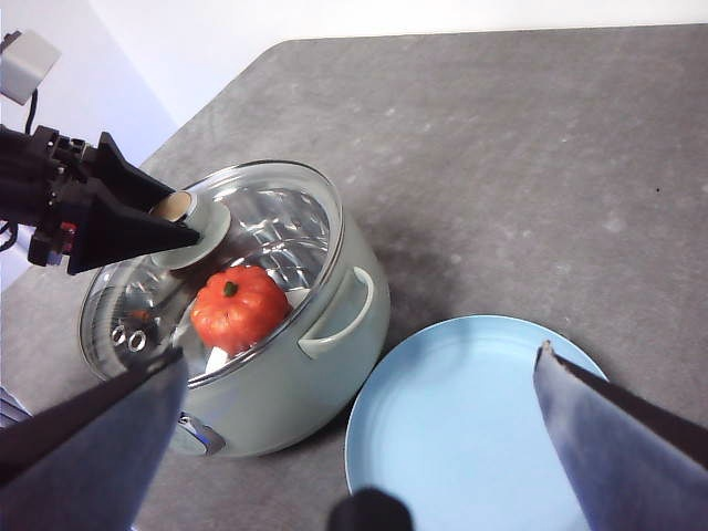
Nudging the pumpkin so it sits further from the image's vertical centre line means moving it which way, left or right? Left
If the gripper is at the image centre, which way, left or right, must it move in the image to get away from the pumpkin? Right
